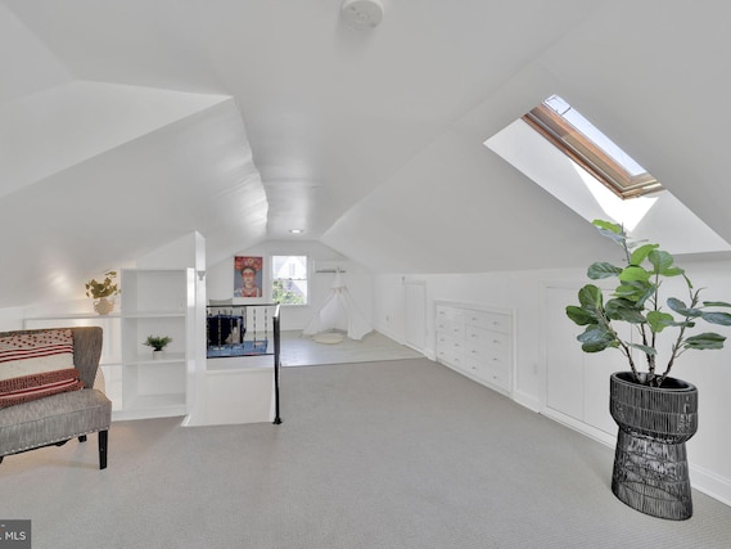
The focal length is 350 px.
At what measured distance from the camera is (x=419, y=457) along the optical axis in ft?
8.40

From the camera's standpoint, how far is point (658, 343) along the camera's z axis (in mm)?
2458

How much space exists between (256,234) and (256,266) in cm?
199

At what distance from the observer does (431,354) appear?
565 centimetres

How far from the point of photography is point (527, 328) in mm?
3684

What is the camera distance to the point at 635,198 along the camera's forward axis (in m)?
2.40

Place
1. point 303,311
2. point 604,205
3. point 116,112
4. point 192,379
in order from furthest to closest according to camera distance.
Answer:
point 303,311 → point 192,379 → point 604,205 → point 116,112

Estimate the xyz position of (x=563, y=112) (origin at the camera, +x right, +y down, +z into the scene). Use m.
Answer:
(1.18, -0.97, 2.17)

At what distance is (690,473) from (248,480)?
9.13 feet

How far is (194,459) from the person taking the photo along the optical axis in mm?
2494

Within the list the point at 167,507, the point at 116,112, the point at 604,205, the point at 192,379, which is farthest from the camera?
the point at 192,379

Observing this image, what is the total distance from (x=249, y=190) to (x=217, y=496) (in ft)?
8.62

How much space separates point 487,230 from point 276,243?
620 centimetres

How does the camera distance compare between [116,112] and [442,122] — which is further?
[442,122]

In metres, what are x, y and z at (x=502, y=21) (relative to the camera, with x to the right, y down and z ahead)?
(0.49, -0.91, 1.29)

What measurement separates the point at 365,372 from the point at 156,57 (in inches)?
167

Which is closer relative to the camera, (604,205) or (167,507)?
(167,507)

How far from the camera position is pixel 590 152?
7.42ft

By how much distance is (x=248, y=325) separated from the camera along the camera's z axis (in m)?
8.48

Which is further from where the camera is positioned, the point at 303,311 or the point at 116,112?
the point at 303,311

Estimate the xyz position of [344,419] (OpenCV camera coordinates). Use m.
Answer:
(-0.19, 1.33, 3.23)

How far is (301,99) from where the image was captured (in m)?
1.79

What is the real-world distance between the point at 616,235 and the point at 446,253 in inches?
92.8
